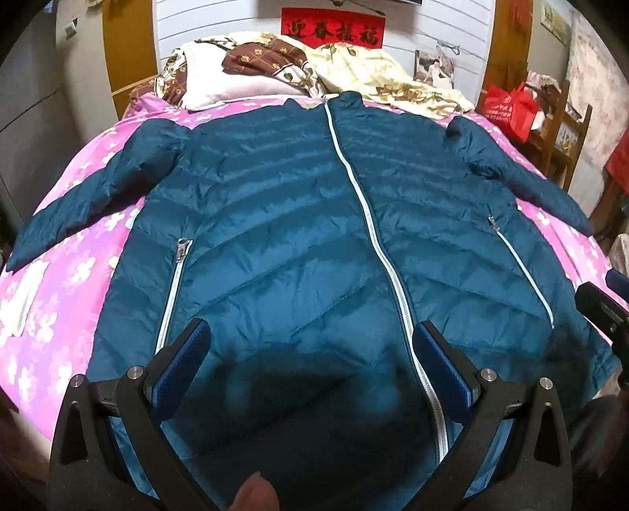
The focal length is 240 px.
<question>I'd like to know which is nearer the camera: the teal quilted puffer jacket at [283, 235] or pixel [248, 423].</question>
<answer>Pixel [248, 423]</answer>
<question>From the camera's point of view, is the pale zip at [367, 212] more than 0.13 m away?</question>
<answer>Yes</answer>
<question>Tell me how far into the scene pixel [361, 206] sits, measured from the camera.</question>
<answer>24.3 cm</answer>
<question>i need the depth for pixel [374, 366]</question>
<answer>14.0 cm</answer>
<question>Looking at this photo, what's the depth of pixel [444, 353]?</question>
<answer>7.9 cm</answer>
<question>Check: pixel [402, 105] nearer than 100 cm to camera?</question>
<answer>Yes</answer>
